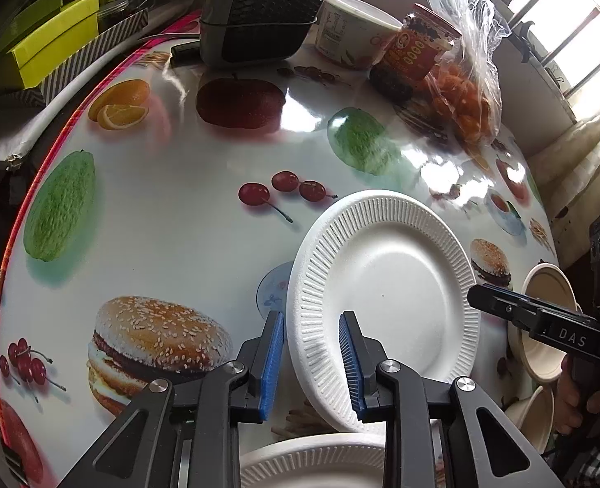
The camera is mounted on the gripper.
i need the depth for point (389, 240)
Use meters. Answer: 0.172
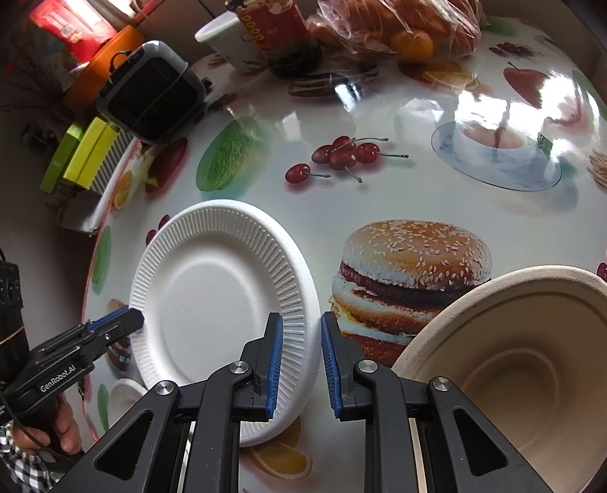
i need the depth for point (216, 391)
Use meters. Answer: 0.061
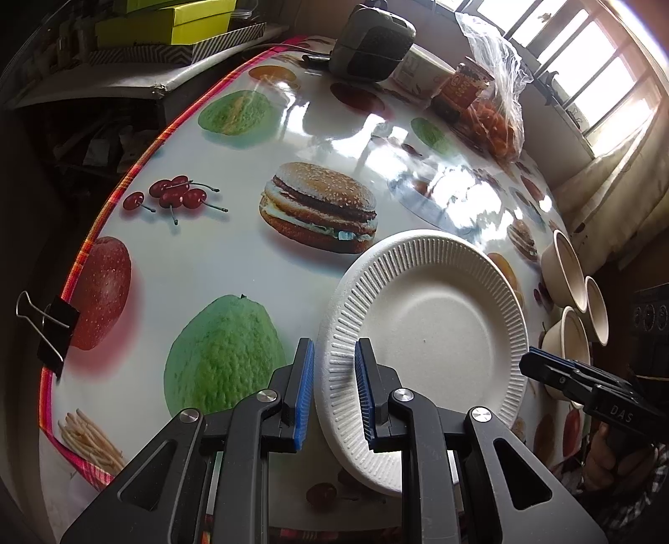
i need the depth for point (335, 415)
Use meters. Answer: 0.111
